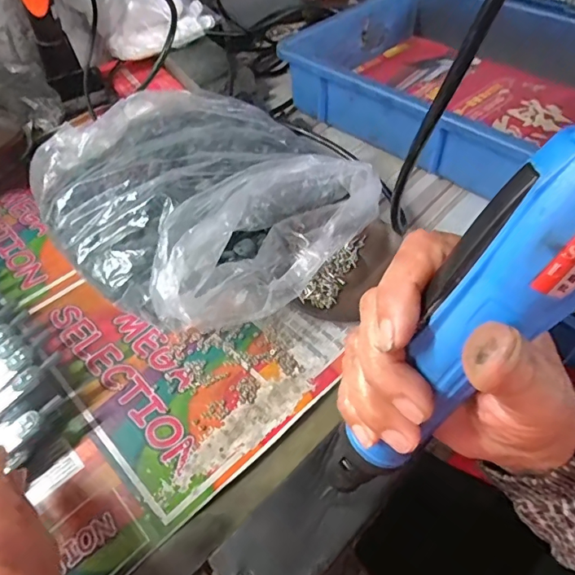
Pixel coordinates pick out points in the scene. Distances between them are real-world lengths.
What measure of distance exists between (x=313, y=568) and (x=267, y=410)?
3.95 inches

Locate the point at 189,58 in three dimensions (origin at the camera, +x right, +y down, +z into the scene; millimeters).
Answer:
(-131, -306, 623)

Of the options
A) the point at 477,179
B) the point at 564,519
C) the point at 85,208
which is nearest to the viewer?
the point at 564,519

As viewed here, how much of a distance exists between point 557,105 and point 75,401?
63.3 cm

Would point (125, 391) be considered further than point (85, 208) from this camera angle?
No

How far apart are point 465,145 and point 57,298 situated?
388 mm

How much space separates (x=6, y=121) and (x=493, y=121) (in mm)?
571

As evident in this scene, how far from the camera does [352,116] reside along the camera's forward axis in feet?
1.705

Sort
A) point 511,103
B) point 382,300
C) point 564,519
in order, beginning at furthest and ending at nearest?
point 511,103, point 564,519, point 382,300

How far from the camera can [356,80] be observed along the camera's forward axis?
1.555 ft

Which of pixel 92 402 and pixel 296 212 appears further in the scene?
pixel 296 212

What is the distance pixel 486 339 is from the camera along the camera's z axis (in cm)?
13.2

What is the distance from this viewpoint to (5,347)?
323mm

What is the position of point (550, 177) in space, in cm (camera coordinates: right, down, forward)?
(7.2, -3.0, 12.7)

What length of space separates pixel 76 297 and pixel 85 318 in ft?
0.084

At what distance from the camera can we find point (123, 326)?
0.377 meters

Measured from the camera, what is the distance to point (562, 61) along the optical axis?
62.6 centimetres

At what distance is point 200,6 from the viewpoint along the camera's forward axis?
613 mm

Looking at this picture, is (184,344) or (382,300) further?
(184,344)

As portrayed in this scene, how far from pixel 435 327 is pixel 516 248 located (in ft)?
0.136

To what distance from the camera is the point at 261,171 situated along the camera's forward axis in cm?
38.9

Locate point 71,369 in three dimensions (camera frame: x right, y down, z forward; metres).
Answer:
(-0.163, 0.062, 0.352)

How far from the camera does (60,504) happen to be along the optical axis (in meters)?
0.291
